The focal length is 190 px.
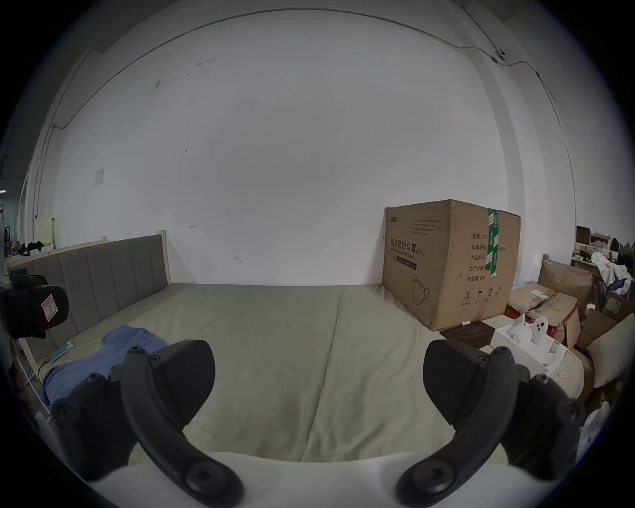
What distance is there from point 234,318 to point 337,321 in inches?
16.34

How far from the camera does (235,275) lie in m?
1.119

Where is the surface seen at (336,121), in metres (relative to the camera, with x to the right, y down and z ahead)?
(0.117, -0.826, 0.977)

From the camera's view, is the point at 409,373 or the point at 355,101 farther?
the point at 355,101

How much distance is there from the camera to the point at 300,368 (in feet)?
1.460

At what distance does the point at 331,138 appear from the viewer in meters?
1.000

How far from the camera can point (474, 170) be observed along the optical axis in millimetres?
1027

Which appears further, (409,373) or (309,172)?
(309,172)

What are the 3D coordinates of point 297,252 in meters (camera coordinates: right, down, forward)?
(-0.119, -0.013, 1.116)

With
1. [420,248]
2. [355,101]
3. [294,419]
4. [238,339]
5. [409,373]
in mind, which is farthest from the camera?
[355,101]

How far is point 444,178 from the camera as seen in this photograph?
104.5 cm

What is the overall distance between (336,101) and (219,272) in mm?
1351

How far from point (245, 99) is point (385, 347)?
1555 millimetres

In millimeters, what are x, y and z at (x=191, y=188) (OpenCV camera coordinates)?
(-824, -433, 1006)

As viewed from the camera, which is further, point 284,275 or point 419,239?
point 284,275

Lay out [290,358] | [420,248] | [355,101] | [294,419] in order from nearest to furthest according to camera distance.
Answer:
1. [294,419]
2. [290,358]
3. [420,248]
4. [355,101]

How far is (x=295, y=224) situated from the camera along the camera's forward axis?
1088mm

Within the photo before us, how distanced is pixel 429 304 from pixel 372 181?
2.542 ft

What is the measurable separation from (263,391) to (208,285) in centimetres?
92.4

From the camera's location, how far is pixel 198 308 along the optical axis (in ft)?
2.445

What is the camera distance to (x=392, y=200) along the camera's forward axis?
108.0 cm

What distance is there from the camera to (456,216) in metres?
0.521

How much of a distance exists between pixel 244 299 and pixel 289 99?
124.6cm
